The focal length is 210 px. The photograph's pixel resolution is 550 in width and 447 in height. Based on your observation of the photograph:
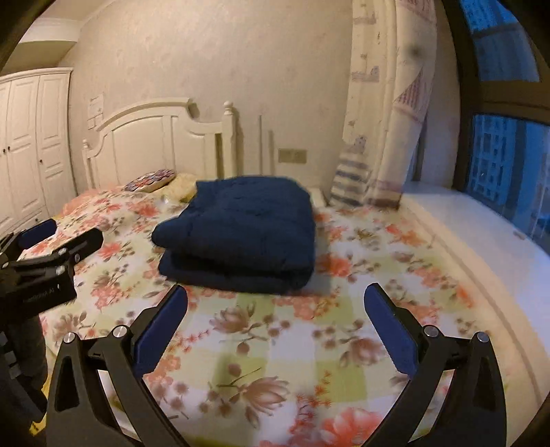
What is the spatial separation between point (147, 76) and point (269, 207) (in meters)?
1.62

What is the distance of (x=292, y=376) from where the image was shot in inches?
7.79

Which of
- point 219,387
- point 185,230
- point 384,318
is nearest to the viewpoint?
point 384,318

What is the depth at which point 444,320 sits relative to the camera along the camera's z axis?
0.23 m

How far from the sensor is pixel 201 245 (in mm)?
289

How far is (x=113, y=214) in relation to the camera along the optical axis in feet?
1.70

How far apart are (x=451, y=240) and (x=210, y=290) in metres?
0.49

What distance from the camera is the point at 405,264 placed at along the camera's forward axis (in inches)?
14.81

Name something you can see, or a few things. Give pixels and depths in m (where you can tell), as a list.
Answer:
- white window ledge (481, 220)
- dark blue quilted coat (241, 230): 0.299 m
- flowered bedspread (282, 344): 0.239 m
- white wardrobe (31, 144)

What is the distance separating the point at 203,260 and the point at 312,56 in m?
1.32

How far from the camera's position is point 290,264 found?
0.29 metres

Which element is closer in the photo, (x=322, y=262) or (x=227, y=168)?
(x=322, y=262)

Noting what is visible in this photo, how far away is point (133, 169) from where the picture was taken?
4.431 ft

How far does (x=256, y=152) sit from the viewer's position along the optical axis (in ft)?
4.22

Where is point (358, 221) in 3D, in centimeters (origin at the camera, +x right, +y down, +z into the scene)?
(22.6, -1.6, 55.5)

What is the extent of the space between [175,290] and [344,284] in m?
0.30

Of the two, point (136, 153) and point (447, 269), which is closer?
point (447, 269)

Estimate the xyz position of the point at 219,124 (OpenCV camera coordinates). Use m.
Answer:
(-0.353, -0.634, 1.171)
